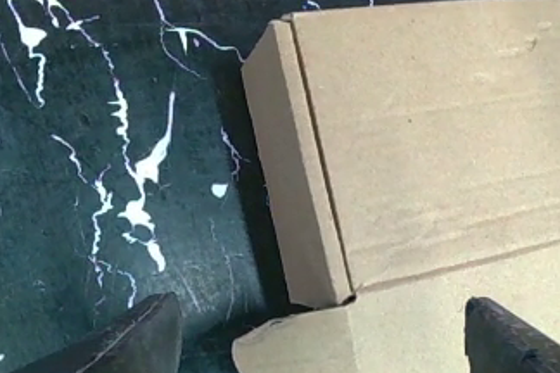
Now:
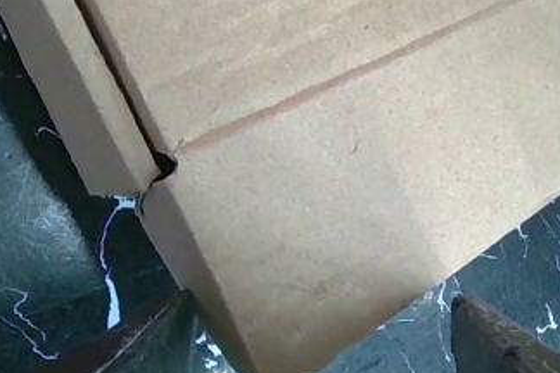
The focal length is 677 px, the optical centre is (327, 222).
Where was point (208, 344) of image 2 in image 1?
out of view
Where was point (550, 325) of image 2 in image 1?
out of view
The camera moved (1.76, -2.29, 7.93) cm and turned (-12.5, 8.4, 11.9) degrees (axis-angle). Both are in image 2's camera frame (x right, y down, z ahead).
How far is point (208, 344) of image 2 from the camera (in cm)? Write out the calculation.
Same point in image 1: out of view, so can't triangulate
Depth by eye ~ 18.9 cm
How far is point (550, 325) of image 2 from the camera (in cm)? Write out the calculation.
Same point in image 1: out of view, so can't triangulate
Depth by eye ~ 25.4 cm
